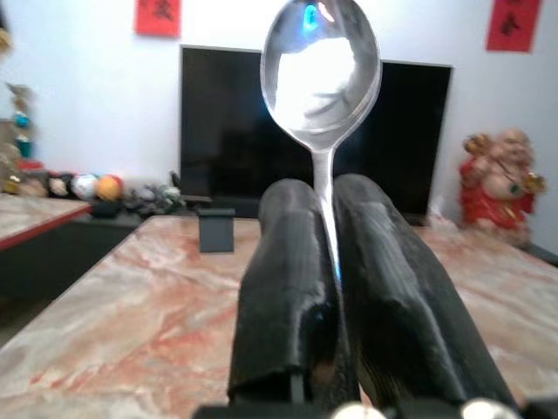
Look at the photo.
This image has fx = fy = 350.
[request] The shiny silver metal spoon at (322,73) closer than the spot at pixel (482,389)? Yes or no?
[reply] no
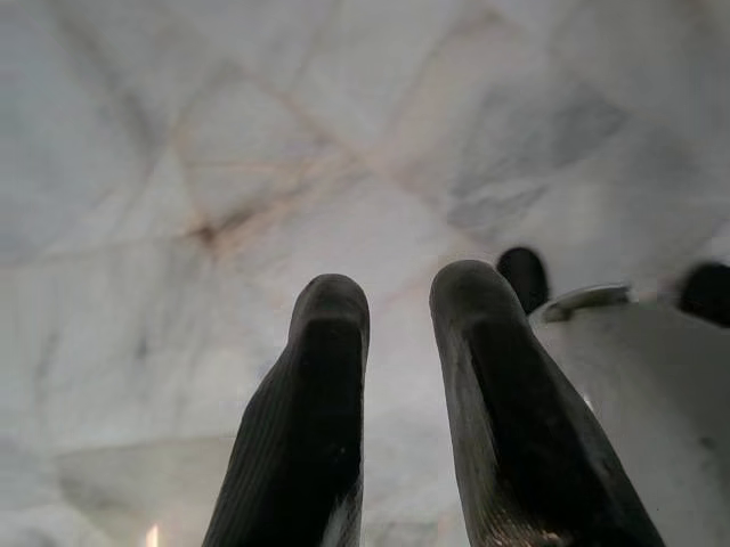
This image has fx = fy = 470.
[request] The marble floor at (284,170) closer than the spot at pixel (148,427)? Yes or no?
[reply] yes
